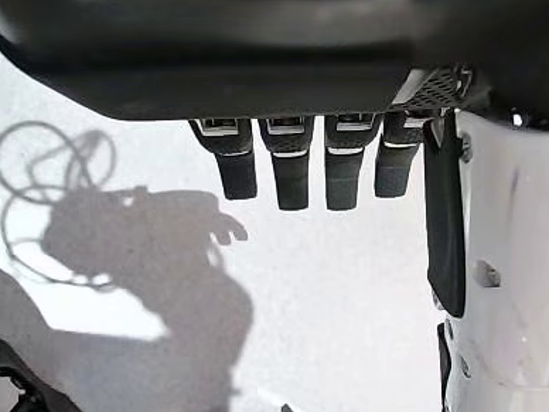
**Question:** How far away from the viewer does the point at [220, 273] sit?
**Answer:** The point at [220, 273] is at a depth of 50.0 centimeters.

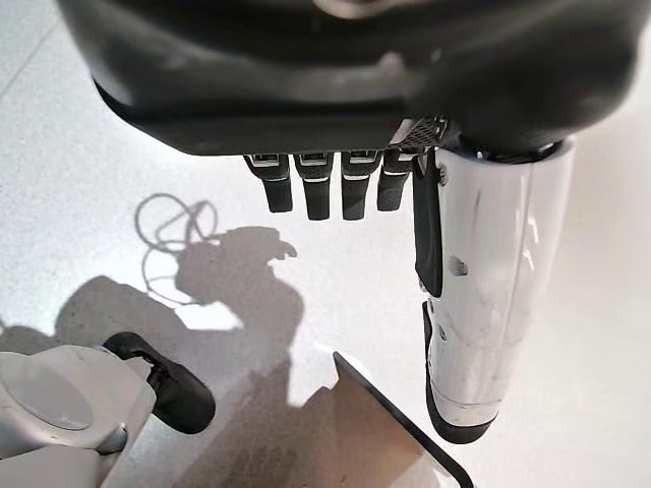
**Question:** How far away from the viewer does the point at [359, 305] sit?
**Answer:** The point at [359, 305] is at a depth of 55.9 centimeters.

